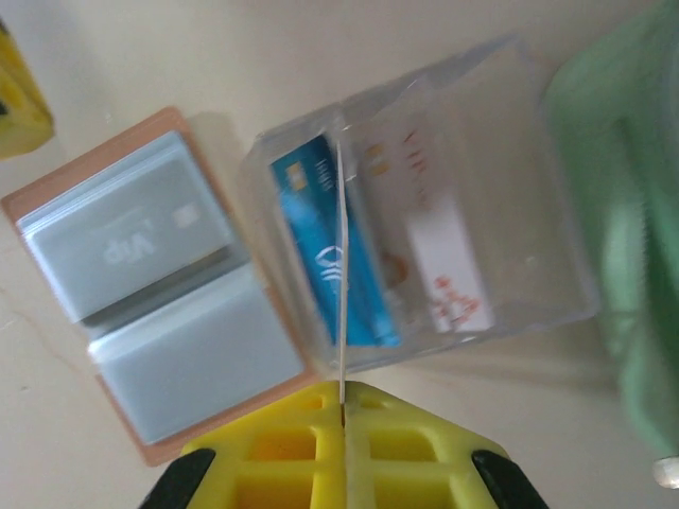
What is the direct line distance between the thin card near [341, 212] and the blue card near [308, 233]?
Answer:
2.0 cm
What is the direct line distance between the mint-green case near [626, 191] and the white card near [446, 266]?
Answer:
6.9 cm
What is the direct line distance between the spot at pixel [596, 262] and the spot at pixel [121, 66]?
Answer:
24.6 cm
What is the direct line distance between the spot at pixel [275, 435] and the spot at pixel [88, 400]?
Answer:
20.2 cm
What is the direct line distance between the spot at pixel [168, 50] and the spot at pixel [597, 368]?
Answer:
26.8 cm
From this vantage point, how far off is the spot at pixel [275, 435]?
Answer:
7.1 cm
